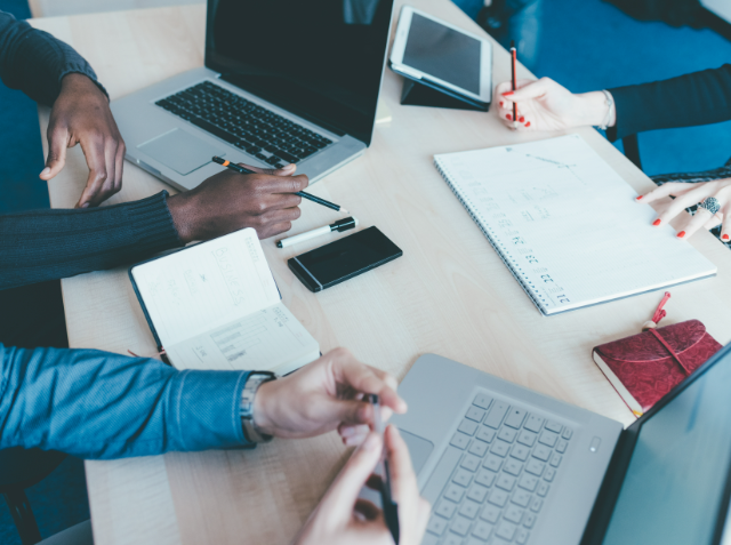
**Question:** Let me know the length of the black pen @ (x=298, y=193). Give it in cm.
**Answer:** 17.2 cm

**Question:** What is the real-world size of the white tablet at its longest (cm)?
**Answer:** 17.1 cm

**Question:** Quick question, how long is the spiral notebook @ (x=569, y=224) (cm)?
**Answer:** 35.8 cm

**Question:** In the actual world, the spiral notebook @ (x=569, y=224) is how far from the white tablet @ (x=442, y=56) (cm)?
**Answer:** 36.9 cm

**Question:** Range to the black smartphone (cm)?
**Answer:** 72.6 cm

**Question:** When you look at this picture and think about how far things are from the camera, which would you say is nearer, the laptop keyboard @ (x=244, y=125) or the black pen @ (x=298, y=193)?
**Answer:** The black pen

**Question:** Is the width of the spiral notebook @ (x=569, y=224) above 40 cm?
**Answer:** No

